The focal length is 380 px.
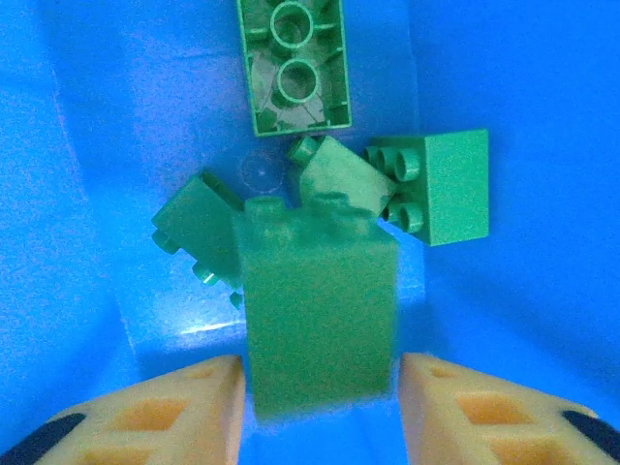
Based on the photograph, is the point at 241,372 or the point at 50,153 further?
the point at 50,153

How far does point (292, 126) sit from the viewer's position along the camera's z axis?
125mm

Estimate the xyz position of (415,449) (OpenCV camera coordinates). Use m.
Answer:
(0.021, 0.046, 0.080)

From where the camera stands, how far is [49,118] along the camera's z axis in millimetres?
122

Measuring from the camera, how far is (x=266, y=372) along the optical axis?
0.073m

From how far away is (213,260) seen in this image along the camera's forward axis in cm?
11.6

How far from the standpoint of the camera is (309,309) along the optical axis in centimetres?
6.9

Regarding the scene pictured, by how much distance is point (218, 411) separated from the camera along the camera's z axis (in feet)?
0.239

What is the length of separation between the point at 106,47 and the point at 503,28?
0.123 metres

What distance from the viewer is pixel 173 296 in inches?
5.87

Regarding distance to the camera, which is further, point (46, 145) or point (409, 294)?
point (409, 294)

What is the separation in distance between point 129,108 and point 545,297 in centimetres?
14.4

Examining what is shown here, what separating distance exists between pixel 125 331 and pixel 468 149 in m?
0.140

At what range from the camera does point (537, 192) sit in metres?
0.099

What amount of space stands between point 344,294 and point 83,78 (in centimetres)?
11.8

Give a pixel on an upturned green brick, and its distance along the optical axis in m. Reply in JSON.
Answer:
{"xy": [293, 63], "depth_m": 0.113}

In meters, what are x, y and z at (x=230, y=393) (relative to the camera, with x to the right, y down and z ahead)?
(-0.018, 0.034, 0.081)

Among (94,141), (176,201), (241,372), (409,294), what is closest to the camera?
(241,372)
